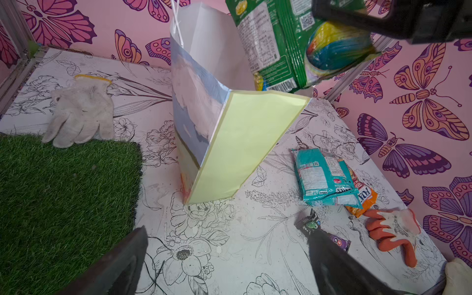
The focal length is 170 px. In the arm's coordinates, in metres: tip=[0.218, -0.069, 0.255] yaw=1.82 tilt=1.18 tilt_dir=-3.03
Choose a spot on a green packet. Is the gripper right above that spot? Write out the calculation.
Green packet: at (280, 43)
Going straight down, the gripper lands at: (176, 273)
Offset right in the image ≈ 0.050 m
Offset up in the image ≈ 0.178 m
Image right, in the arm's axes = (cos(yaw), sin(yaw)) = (cos(1.82), sin(1.82)) = (-0.247, 0.969)
Image up, in the arm's axes = (-sin(yaw), cos(yaw)) = (-0.969, -0.247)
Move = offset right · image right + offset up · image up = 0.050 · (-0.247, 0.969) + 0.178 · (-0.969, -0.247) = (-0.185, 0.004) m
Target = tip + move = (0.218, -0.069) + (-0.185, 0.004) = (0.033, -0.065) m
Length of the move = √((-0.185)² + 0.004²) = 0.185 m
Lined up (within 0.02 m)? 0.185 ≥ 0.02, so no
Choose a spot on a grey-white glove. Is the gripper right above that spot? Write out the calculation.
Grey-white glove: at (79, 114)
Going straight down, the gripper lands at: (176, 273)
Offset right in the image ≈ -0.257 m
Offset up in the image ≈ 0.256 m
Image right, in the arm's axes = (cos(yaw), sin(yaw)) = (cos(1.82), sin(1.82)) = (-0.247, 0.969)
Image up, in the arm's axes = (-sin(yaw), cos(yaw)) = (-0.969, -0.247)
Move = offset right · image right + offset up · image up = -0.257 · (-0.247, 0.969) + 0.256 · (-0.969, -0.247) = (-0.185, -0.312) m
Target = tip + move = (0.218, -0.069) + (-0.185, -0.312) = (0.033, -0.381) m
Length of the move = √((-0.185)² + (-0.312)²) = 0.363 m
Lined up (within 0.02 m)? 0.363 ≥ 0.02, so no
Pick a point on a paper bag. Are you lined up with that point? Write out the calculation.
Paper bag: at (245, 142)
Going straight down, the gripper lands at: (176, 273)
Offset right in the image ≈ 0.049 m
Offset up in the image ≈ 0.127 m
Image right, in the arm's axes = (cos(yaw), sin(yaw)) = (cos(1.82), sin(1.82)) = (-0.247, 0.969)
Image up, in the arm's axes = (-sin(yaw), cos(yaw)) = (-0.969, -0.247)
Move = offset right · image right + offset up · image up = 0.049 · (-0.247, 0.969) + 0.127 · (-0.969, -0.247) = (-0.135, 0.016) m
Target = tip + move = (0.218, -0.069) + (-0.135, 0.016) = (0.083, -0.053) m
Length of the move = √((-0.135)² + 0.016²) = 0.136 m
Lined up (within 0.02 m)? 0.136 ≥ 0.02, so no
